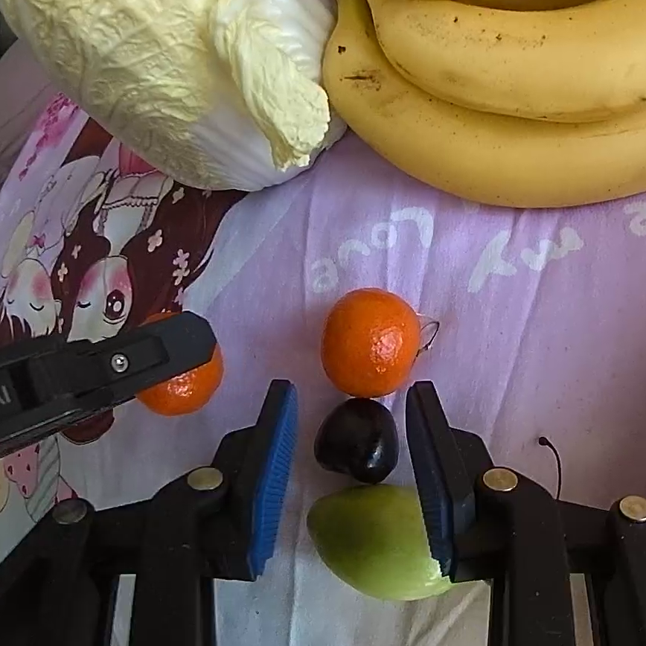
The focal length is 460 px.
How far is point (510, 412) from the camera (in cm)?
14.0
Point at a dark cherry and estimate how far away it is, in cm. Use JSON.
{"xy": [357, 440], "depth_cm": 14.2}
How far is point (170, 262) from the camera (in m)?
0.25
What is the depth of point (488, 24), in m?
0.12
